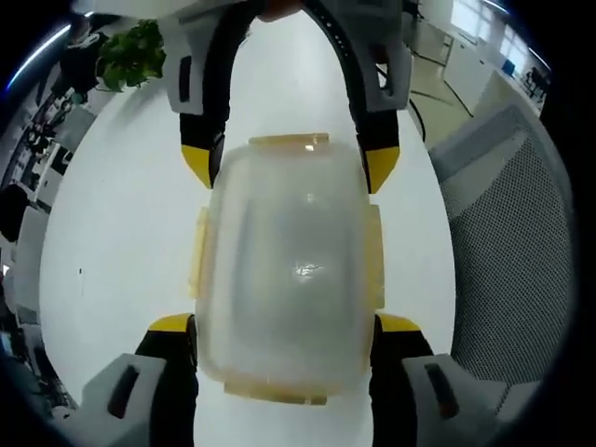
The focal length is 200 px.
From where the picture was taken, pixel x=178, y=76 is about 6.6 centimetres away.
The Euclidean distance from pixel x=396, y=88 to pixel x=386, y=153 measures 4.0 centimetres.
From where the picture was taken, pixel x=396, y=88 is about 6.8 centimetres away.
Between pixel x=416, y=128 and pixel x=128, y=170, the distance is 50.2 centimetres.
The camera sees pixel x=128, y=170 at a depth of 26.2 centimetres.
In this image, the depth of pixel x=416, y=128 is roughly 23.1 centimetres.
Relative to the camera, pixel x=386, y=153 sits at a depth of 10.1 centimetres.
